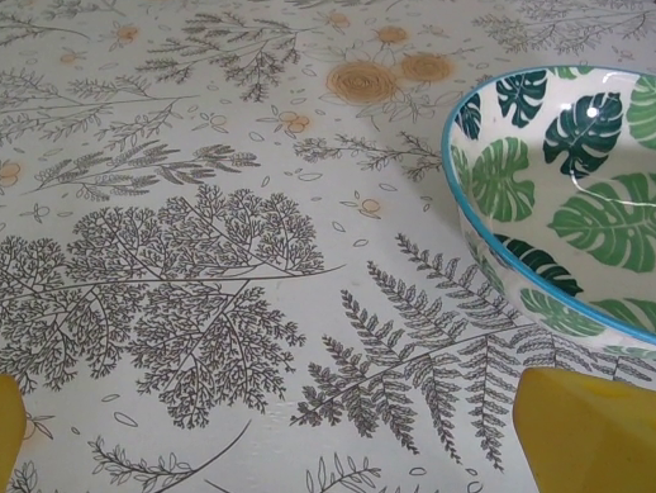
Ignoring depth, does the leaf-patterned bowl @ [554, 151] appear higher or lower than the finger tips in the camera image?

higher

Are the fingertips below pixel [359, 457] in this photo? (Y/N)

N

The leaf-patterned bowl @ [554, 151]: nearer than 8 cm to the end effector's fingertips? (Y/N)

N

